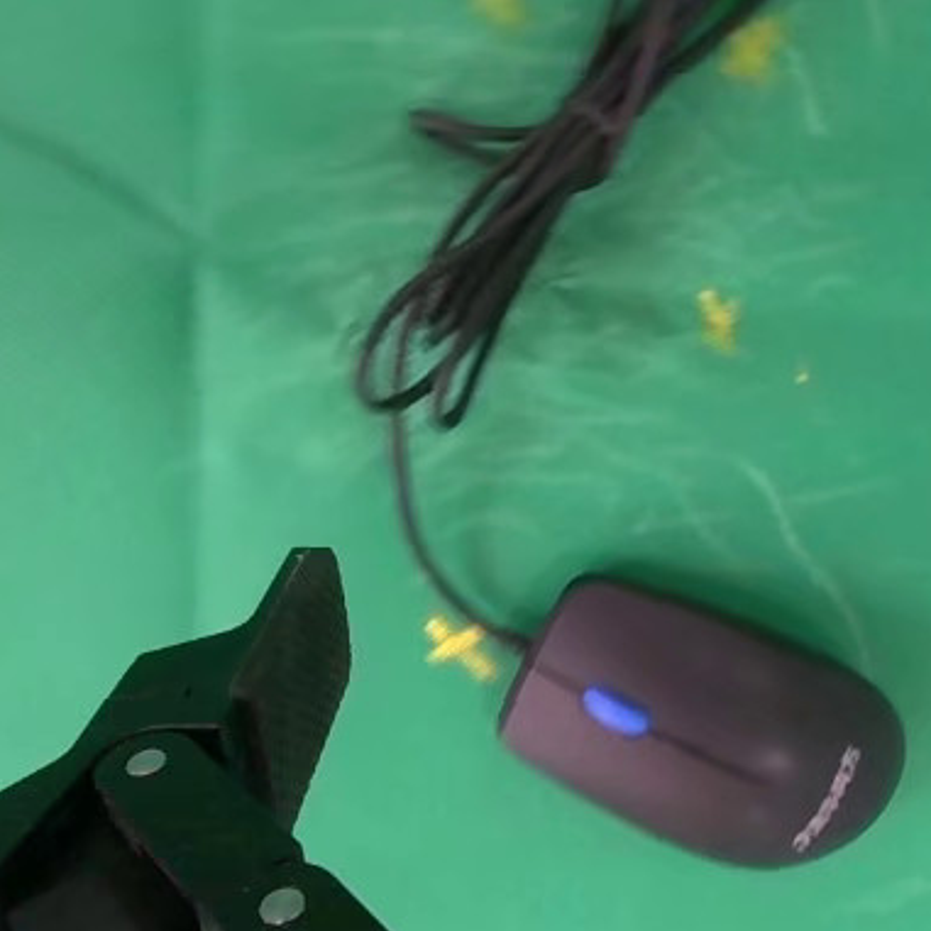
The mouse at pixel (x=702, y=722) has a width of six centimetres.
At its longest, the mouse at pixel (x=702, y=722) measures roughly ten centimetres.
